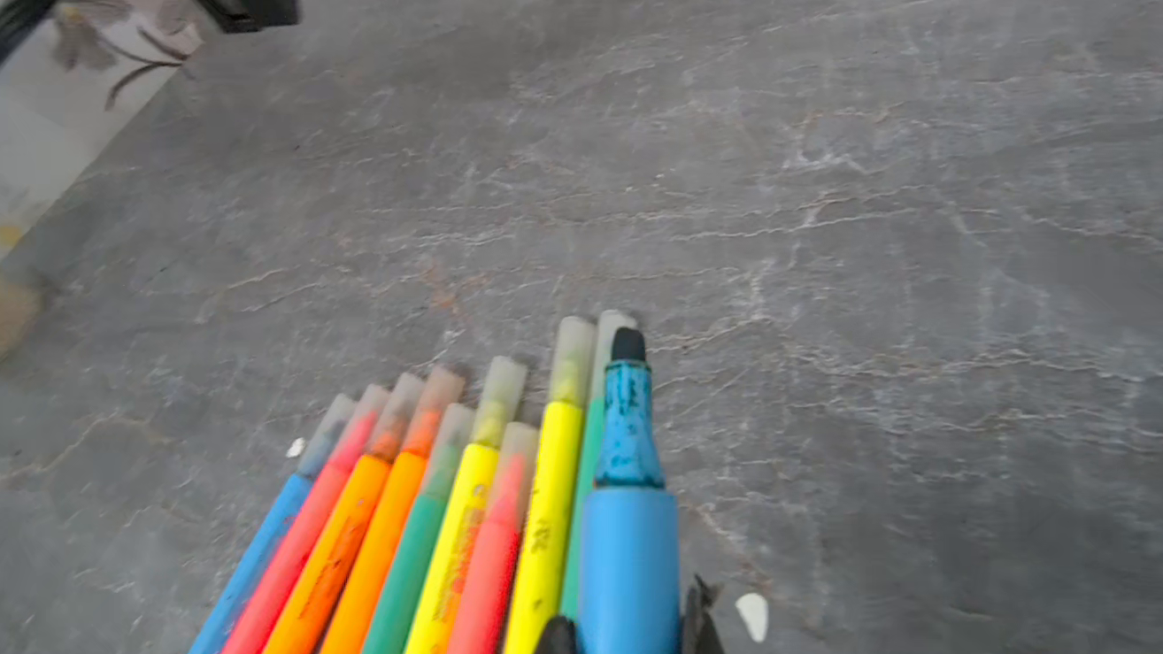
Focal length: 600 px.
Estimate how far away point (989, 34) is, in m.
0.258
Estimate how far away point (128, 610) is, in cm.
26.9
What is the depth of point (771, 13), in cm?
31.4
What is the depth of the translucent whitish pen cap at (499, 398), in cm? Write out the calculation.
Actual size ~ 3.4 cm
Edge pixels: (485, 444), (512, 359)
Apparent size = sqrt((512 - 485)**2 + (444 - 359)**2) = 89 px
Depth = focal length * actual size / apparent size = 600 * 3.4 / 89 = 22.9 cm
